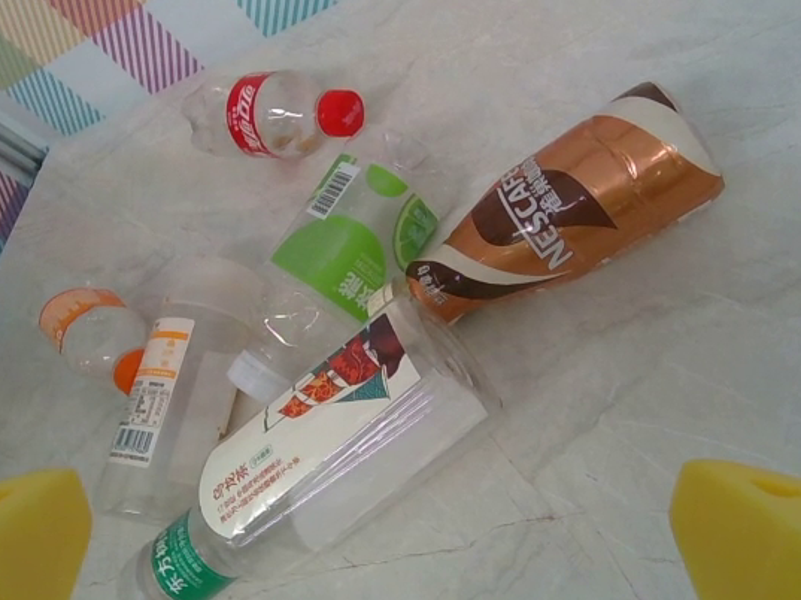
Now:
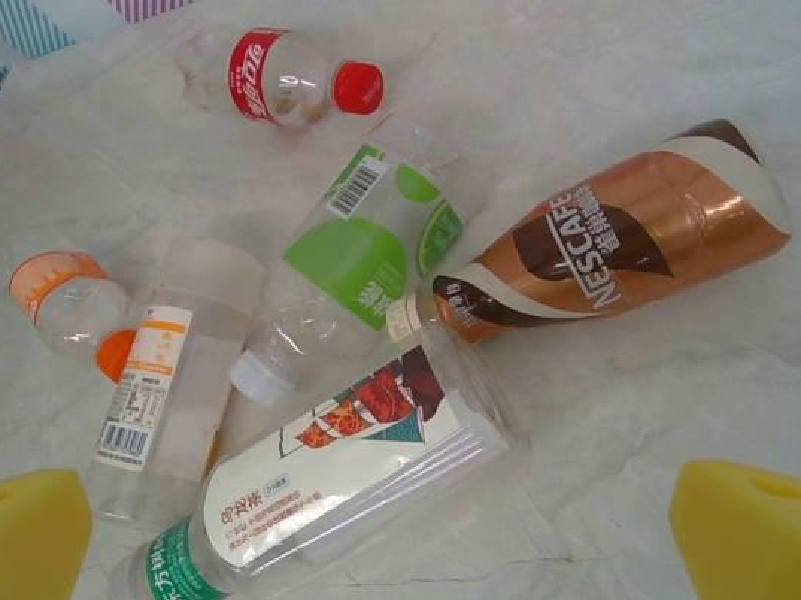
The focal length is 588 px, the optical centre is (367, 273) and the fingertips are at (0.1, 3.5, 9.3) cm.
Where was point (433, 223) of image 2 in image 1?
[405, 216]
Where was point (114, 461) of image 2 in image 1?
[123, 460]
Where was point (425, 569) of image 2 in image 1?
[416, 543]
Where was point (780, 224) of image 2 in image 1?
[708, 166]
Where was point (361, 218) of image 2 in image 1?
[337, 215]
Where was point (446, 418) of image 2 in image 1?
[408, 371]
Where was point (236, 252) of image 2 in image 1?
[233, 266]
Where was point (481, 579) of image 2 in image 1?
[468, 547]
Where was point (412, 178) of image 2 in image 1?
[382, 176]
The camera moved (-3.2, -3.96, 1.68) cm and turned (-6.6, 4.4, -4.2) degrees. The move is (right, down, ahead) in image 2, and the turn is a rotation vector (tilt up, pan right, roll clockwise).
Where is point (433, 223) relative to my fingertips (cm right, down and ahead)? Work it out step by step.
In image 1: (405, 216)
Lens distortion: small
Without the rotation = (405, 216) rotated by (6.6, -4.4, 4.2) degrees = (367, 148)
Parallax in y = 148 - 223 = -75 px
Pixels from centre = 148 - 273 = -125 px
Depth = (focal length * move down - pixels from centre * move ahead) / parallax = (588 * (-3.96) - (-125) * 1.68) / (-75) = (-2328.48 - (-210)) / (-75) = -2118.48 / (-75) = 28.2 cm
Right of the camera = (x - centre x) * depth / focal length = (433 - 367) * 28.2 / 588 = 3.2 cm
Down from the camera = (y - centre y) * depth / focal length = (223 - 273) * 28.2 / 588 = -2.4 cm
From the fingertips = (right, down, depth) - fingertips = (3.2, -2.4, 28.2) - (0.1, 3.5, 9.3) = (3.1, -5.9, 18.9) cm
Would closing now pinch that exact spot? no
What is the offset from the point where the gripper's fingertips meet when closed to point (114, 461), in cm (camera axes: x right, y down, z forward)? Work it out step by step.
In image 1: (123, 460)
Lens distortion: small
Without the rotation = (123, 460) rotated by (6.6, -4.4, 4.2) degrees = (65, 373)
Parallax in y = 373 - 461 = -88 px
Pixels from centre = 373 - 273 = 100 px
Depth = (focal length * move down - pixels from centre * move ahead) / parallax = (588 * (-3.96) - 100 * 1.68) / (-88) = (-2328.48 - 168) / (-88) = -2496.48 / (-88) = 28.4 cm
Right of the camera: about -12.4 cm
Down from the camera: about 9.2 cm
From the fingertips = (right, down, depth) - fingertips = (-12.4, 9.2, 28.4) - (0.1, 3.5, 9.3) = (-12.5, 5.7, 19.1) cm
Would closing now pinch that exact spot? no
